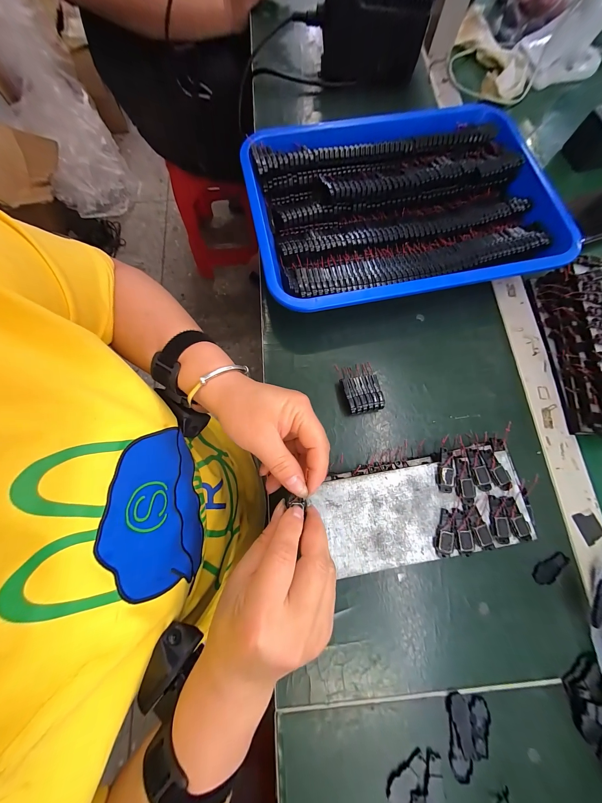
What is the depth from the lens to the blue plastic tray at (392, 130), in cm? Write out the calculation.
Edge pixels: (254, 226), (546, 177)
Real size parallel to the image plane ≈ 36.9 cm
Apparent size = sqrt((546 - 254)^2 + (226 - 177)^2) = 296 px
Focal length ≈ 260 px
Distance = focal length * real size / apparent size = 260 * 36.9 / 296 = 32.4 cm
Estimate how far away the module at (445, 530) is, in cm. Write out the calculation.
Edge pixels: (444, 509), (444, 557)
Real size parallel to the image plane ≈ 4.2 cm
Apparent size = 557 - 509 = 48 px
Distance = focal length * real size / apparent size = 260 * 4.2 / 48 = 22.8 cm
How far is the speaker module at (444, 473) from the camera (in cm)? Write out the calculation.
Edge pixels: (446, 448), (442, 492)
Real size parallel to the image plane ≈ 4.0 cm
Apparent size = sqrt((446 - 442)^2 + (492 - 448)^2) = 44 px
Distance = focal length * real size / apparent size = 260 * 4.0 / 44 = 23.6 cm
